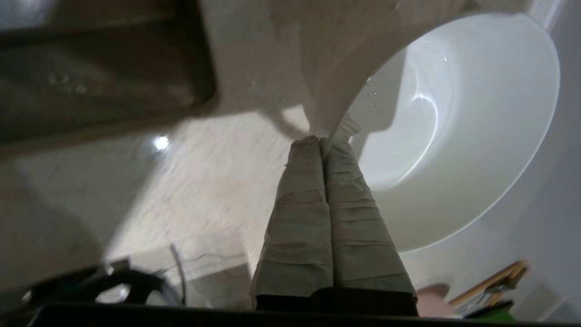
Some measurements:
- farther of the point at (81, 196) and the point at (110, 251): point at (110, 251)
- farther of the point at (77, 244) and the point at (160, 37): point at (77, 244)
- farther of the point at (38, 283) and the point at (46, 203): point at (38, 283)
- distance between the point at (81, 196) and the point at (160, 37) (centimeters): 10.6
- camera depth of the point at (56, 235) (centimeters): 18.6
